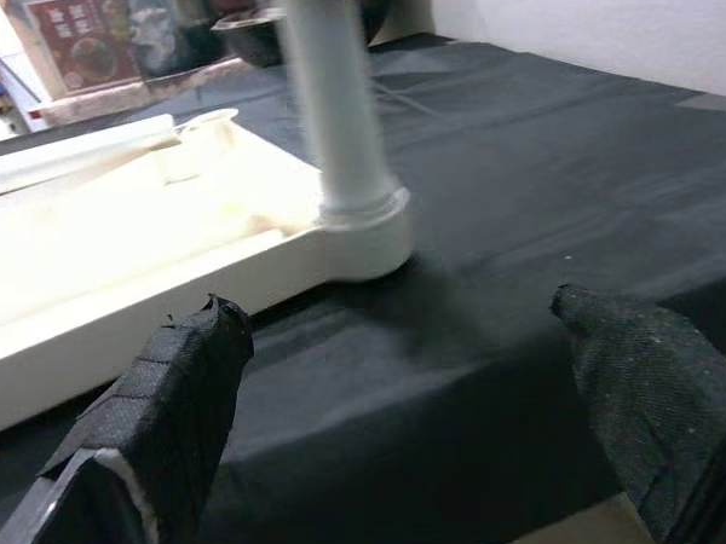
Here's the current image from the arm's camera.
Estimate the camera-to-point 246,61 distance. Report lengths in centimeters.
roughly 92.2 cm
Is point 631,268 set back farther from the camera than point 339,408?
yes
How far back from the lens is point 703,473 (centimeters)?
roughly 6.3 cm
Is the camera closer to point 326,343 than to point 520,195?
yes
